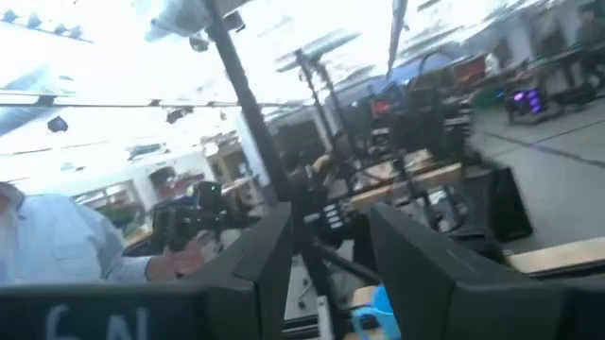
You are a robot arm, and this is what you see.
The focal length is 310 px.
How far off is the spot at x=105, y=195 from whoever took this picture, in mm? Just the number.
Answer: 3637
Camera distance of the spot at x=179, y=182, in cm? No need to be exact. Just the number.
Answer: 407
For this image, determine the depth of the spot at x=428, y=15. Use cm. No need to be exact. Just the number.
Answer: 412
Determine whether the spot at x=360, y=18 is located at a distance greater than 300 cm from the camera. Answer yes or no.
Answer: Yes.
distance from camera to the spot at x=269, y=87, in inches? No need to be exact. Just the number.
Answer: 157
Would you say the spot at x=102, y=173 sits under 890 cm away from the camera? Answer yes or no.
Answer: Yes.
